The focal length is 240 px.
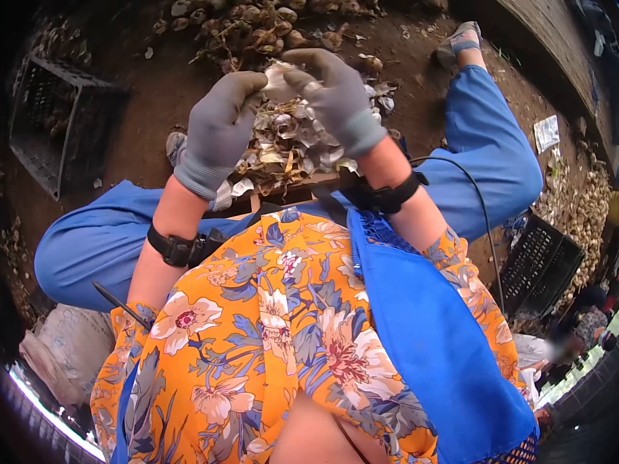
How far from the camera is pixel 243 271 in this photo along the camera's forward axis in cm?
16.9

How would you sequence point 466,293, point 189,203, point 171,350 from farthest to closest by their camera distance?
1. point 189,203
2. point 466,293
3. point 171,350

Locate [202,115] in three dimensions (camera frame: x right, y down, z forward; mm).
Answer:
(-107, -113, 197)

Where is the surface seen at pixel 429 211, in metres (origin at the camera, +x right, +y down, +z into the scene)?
(0.147, -0.024, 0.265)

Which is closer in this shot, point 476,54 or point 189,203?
point 189,203

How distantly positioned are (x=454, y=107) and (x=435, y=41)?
252 millimetres

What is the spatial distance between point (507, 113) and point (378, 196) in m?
0.35

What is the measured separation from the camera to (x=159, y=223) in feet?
0.78

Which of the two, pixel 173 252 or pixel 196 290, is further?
pixel 173 252

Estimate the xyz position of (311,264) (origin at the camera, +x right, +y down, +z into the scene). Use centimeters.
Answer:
(0.1, 2.3, 17.0)

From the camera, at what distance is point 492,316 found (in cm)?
16.9

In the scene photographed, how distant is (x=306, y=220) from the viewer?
0.834 feet

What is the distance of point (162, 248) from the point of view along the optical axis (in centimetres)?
24.1

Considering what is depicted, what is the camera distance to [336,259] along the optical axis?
173mm

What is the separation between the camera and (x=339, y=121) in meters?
0.22

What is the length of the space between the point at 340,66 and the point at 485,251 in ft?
3.12

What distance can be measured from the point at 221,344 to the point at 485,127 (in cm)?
50.4

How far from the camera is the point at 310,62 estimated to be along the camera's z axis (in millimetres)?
218

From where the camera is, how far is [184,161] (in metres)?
0.23

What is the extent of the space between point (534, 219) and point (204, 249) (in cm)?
120.5

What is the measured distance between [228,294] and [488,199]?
1.213 ft

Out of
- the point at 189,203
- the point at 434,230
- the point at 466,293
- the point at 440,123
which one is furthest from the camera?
the point at 440,123

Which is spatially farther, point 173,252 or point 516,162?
point 516,162
